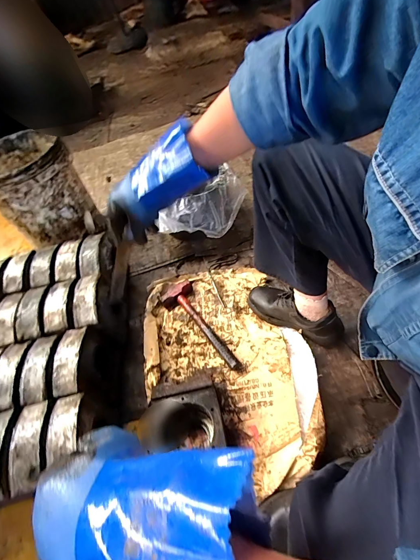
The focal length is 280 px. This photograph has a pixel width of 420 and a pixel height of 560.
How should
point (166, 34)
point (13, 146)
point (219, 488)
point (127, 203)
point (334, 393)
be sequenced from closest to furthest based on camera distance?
point (219, 488), point (127, 203), point (334, 393), point (13, 146), point (166, 34)

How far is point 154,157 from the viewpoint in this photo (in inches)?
15.91

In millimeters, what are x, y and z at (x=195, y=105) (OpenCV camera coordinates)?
(-66, -822, 1343)

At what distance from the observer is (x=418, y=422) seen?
27.2cm

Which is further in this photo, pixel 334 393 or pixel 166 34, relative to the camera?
pixel 166 34

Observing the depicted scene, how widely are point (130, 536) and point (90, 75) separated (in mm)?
2025

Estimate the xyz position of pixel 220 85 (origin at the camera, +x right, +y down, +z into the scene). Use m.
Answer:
(0.055, -0.924, 1.355)

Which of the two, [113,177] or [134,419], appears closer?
[134,419]

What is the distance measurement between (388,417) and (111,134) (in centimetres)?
152.2

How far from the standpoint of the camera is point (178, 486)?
15.6 cm

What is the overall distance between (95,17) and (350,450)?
243.9cm

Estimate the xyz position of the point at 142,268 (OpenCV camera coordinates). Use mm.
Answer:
(-223, -34, 930)

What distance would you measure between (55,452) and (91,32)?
2154 millimetres

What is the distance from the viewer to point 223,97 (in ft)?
1.172

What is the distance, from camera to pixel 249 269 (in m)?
0.839

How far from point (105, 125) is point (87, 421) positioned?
4.478ft

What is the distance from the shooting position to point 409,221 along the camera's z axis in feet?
0.714

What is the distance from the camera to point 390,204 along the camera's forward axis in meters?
0.226

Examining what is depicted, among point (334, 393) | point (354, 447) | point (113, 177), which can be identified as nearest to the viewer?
point (354, 447)

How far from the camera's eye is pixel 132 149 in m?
1.279

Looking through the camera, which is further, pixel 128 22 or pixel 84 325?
pixel 128 22

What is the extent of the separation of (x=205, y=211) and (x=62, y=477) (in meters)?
0.751

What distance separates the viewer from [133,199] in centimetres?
42.8
